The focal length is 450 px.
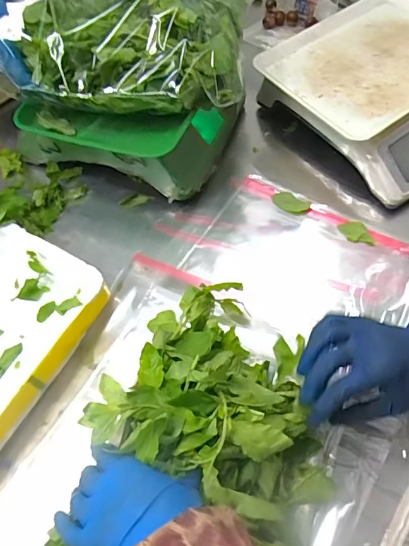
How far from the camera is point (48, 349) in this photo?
0.463 metres

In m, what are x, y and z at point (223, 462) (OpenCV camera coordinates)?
(0.016, 0.160, 0.384)

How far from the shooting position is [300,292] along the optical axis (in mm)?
538

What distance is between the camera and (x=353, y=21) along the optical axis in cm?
65.0

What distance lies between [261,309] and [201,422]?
0.673 feet

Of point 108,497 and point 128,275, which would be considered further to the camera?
point 128,275

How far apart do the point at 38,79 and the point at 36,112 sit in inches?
2.60

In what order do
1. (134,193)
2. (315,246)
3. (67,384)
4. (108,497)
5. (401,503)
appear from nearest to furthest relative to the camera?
1. (108,497)
2. (401,503)
3. (67,384)
4. (315,246)
5. (134,193)

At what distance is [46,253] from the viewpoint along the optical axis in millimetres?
520

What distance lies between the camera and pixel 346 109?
0.560 metres

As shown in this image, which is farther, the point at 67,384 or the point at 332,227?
the point at 332,227

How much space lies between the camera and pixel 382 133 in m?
0.534

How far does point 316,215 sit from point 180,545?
416mm

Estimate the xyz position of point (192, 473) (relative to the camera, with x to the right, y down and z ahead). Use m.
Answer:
(-0.009, 0.161, 0.366)

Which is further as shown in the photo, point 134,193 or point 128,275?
point 134,193

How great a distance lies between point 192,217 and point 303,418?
311 mm

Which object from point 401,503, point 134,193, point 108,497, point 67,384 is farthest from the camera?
point 134,193

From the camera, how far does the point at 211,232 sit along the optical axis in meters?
0.585

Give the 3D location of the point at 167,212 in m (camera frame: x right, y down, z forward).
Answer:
(-0.051, -0.086, 0.625)

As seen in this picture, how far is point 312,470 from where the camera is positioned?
0.419 m

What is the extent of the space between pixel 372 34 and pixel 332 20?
0.066 m

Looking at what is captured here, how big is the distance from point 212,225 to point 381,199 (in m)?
0.225

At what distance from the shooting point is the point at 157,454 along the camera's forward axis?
351mm
